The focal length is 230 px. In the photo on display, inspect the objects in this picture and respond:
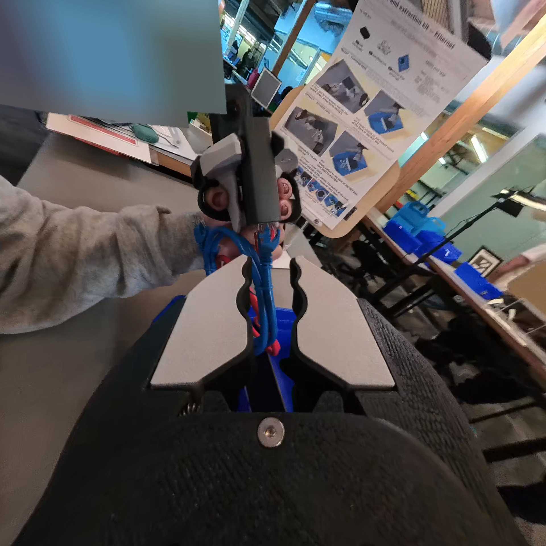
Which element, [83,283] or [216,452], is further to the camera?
[83,283]

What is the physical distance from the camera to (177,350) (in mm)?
73

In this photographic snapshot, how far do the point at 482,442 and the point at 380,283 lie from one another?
1.765 m

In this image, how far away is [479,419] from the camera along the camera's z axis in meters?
1.915

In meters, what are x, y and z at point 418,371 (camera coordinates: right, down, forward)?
(0.042, 0.029, 0.067)

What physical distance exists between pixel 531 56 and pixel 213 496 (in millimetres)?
3482

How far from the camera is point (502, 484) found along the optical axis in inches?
69.83

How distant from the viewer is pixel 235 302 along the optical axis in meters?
0.092

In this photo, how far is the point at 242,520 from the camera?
0.039 metres

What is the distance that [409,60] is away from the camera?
0.482m

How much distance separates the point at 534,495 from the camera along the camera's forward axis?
1.280m

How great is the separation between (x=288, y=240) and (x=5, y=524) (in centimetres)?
75.5

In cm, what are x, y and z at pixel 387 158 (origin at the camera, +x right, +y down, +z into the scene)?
(26.4, -26.5, 53.0)

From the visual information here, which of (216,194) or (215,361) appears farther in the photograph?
(216,194)

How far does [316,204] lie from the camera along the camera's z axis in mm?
581

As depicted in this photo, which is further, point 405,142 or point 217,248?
point 405,142

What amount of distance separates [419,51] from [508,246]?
3629 mm
